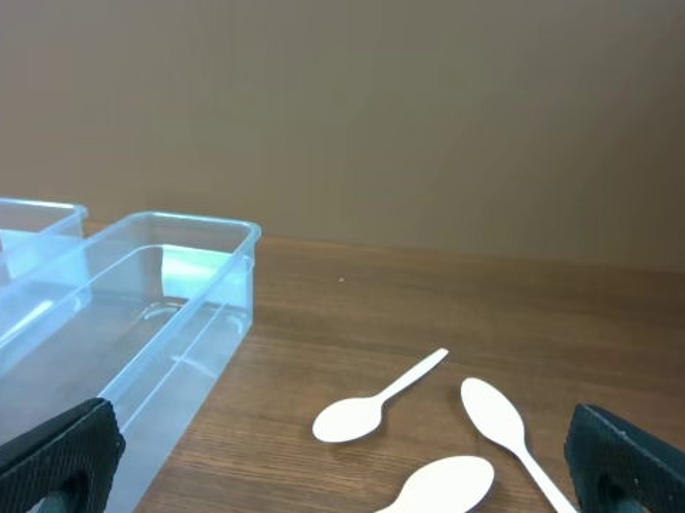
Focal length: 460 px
### Along the optical axis, what's the offset from point <343, 438> to point <270, 318> (centimetres)?
14.4 cm.

### Looking at this photo, is point <437, 490> farther from the camera than point <608, 472>?
Yes.

### Identify the one closer to the camera: point <24, 489> or point <391, 90>.
Point <24, 489>.

### Estimate the camera's range to point <551, 416>. (Unit: centimetres)
35.9 cm.

### I need the actual distance from point <437, 490> to point <343, 438>, not the on-screen one. (Unit: centimetres)
7.1 cm.

### Point <270, 318> is how far from point <551, 416> (centimetres)?
26.6 cm.

